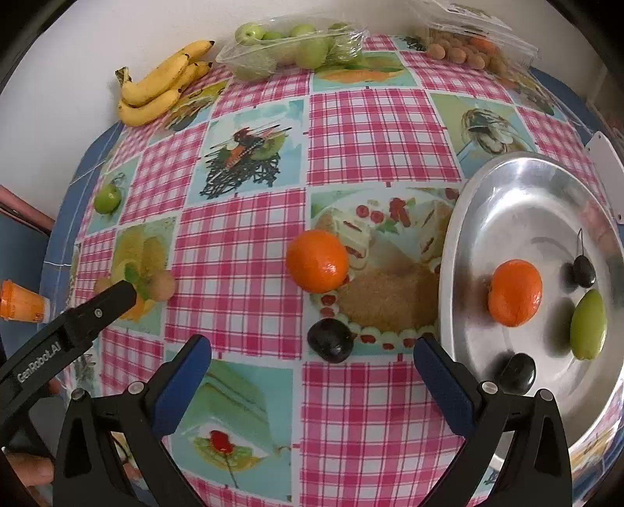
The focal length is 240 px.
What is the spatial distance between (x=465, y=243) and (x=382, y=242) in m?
0.055

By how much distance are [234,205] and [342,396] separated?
0.537ft

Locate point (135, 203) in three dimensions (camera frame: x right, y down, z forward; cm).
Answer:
(-21.5, -8.0, 23.0)

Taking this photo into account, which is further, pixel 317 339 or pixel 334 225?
pixel 334 225

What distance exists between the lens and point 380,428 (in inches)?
4.79

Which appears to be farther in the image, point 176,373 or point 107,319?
point 107,319

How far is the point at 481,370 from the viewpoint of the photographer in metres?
0.115

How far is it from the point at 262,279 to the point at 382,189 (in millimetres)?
107

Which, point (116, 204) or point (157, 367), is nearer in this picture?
point (157, 367)

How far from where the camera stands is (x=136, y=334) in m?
0.180

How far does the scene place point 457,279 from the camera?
0.387 feet

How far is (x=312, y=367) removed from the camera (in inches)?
5.61

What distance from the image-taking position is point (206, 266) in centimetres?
17.9

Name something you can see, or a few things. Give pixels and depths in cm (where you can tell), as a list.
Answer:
- dark plum (517, 373)
- steel bowl (460, 242): 11.5 cm
- white box (607, 172)
- orange cup (22, 302)
- cherry (583, 270)
- green fruit (588, 324)

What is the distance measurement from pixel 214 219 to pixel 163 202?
8.4cm

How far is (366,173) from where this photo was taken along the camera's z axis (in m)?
0.168

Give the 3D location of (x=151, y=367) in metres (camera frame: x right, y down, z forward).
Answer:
(-0.143, 0.090, 0.167)

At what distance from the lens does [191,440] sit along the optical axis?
14.2cm
